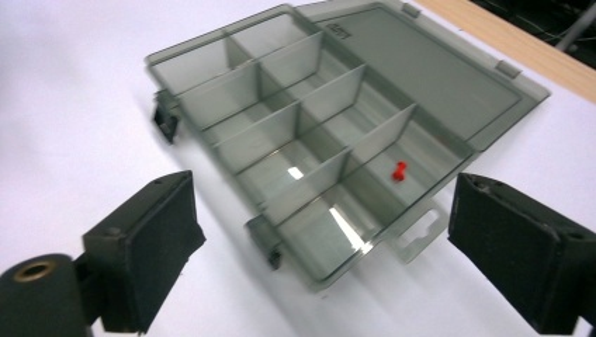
Operator: Depth to the red pushpin near <399, 172>, please.
[A] 22 cm [B] 34 cm
Robot: [A]
Operator: Given point <546, 254> and point <307, 208>, return the one farther from the camera.
[A] point <307, 208> [B] point <546, 254>
Robot: [A]
Operator: how much behind point <190, 94> is point <142, 58>
[A] 4 cm [B] 16 cm [C] 7 cm
Robot: [C]
